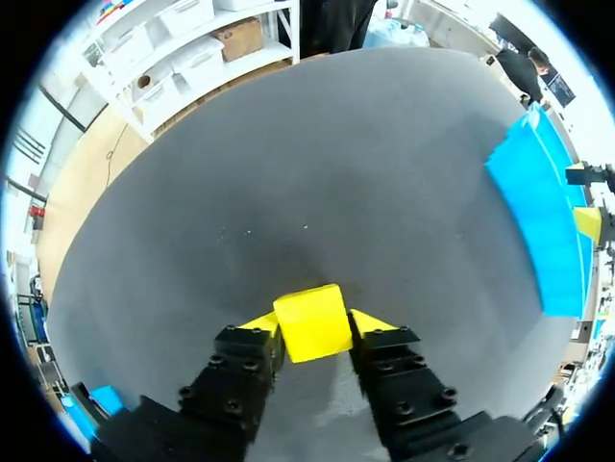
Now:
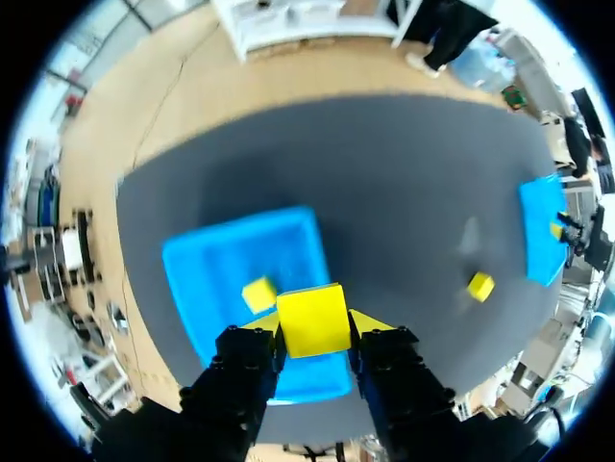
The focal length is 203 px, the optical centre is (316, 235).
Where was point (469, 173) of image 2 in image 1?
[305, 231]
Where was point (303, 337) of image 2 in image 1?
moved
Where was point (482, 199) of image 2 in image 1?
[378, 275]
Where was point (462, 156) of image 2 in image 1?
[273, 195]
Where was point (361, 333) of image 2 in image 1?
on the gripper
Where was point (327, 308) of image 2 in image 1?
moved
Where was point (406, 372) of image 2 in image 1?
on the gripper
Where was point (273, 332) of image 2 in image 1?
on the gripper
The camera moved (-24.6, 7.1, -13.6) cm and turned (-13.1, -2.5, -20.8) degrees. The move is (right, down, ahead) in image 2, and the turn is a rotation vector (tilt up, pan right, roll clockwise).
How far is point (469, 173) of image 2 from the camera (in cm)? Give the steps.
Same point in image 1: (305, 231)
Lens distortion: too large to triangulate
Depth by eye ≈ 25.2 cm
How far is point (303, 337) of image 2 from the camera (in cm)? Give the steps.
Same point in image 1: it moved, so can't triangulate
Depth by eye ≈ 10.0 cm
